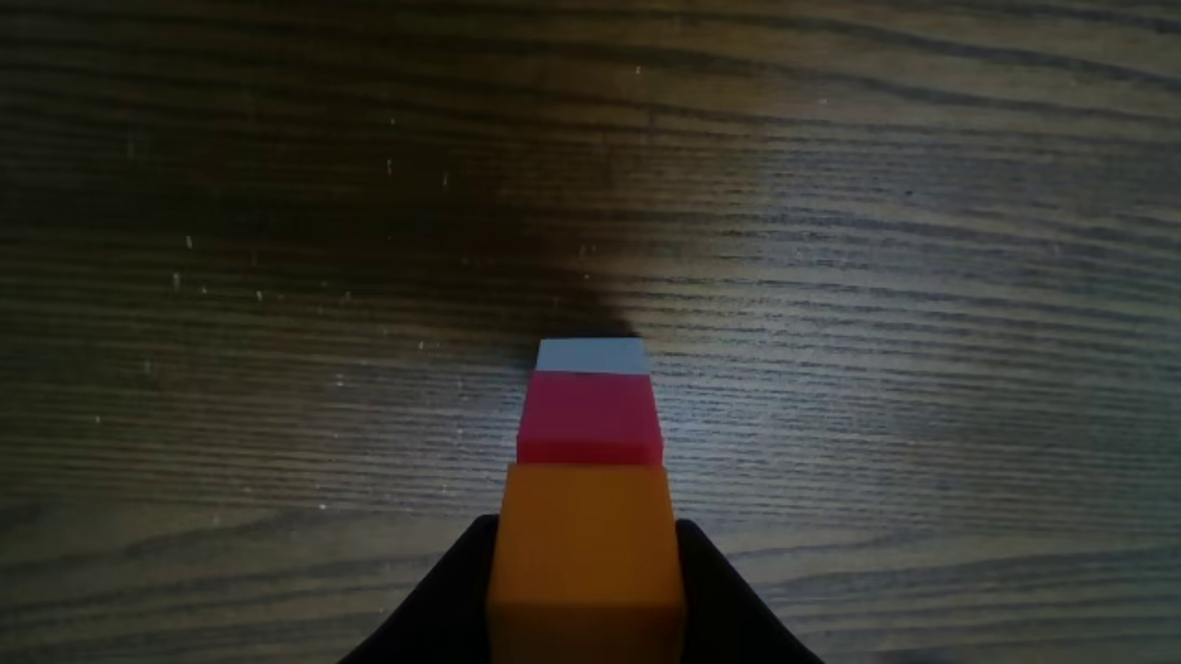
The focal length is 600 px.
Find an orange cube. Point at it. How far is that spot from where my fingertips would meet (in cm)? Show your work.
Where the fingertips would meet: at (578, 554), depth ~ 9.6 cm
Orange cube: at (584, 587), depth ~ 7.9 cm
Ahead = object depth - fingertip depth = 7.9 - 9.6 = -1.7 cm
Right of the fingertips ~ 0.1 cm
Down from the fingertips ~ -0.2 cm
Total distance = sqrt(ahead**2 + right**2 + down**2) = sqrt((-1.7)**2 + 0.1**2 + (-0.2)**2) = 1.7 cm
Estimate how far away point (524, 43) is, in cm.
12.9
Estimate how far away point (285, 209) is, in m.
0.142
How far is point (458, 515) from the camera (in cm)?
17.3
